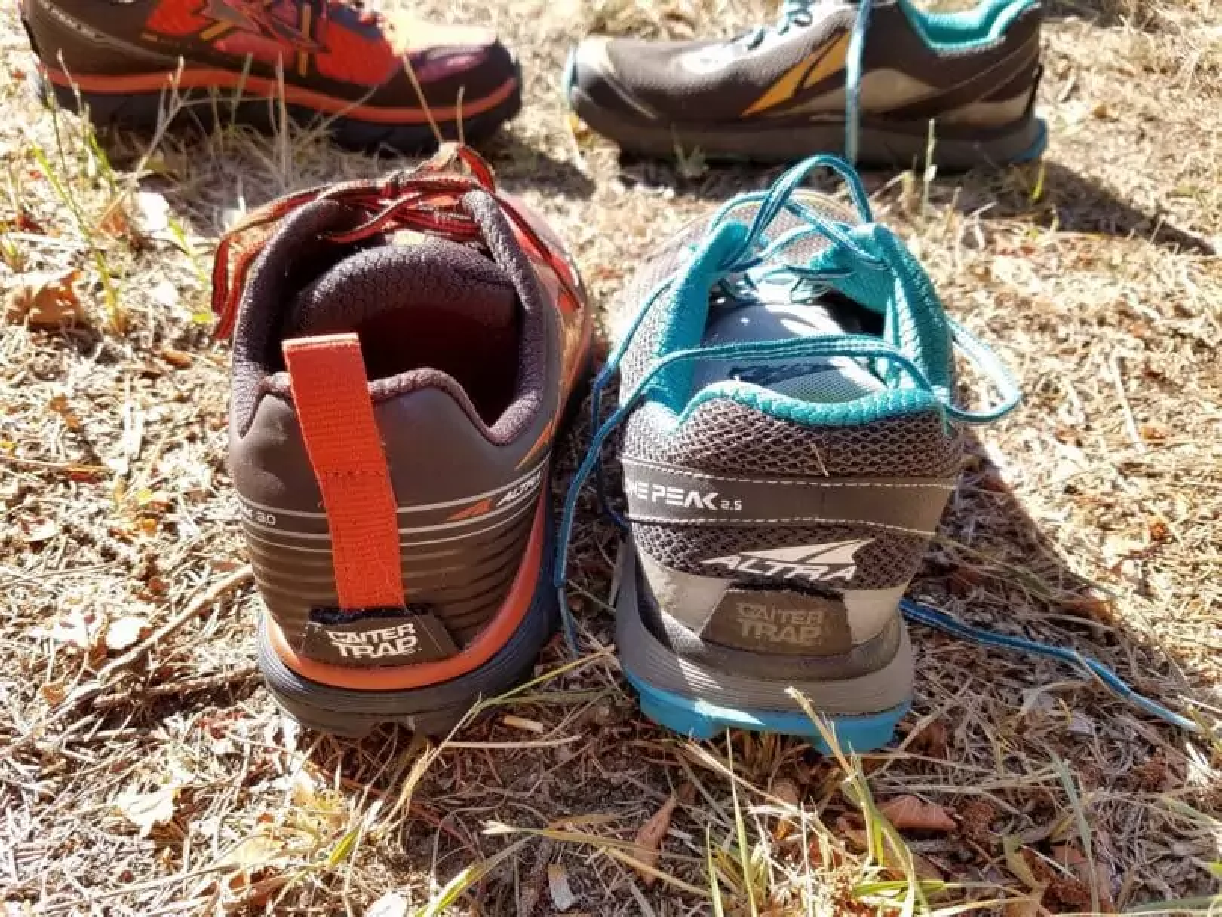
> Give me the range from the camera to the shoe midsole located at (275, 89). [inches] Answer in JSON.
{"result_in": 29.4}
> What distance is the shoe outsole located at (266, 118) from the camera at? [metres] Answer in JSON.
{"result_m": 0.764}
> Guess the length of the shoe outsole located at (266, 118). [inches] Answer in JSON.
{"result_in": 9.8}
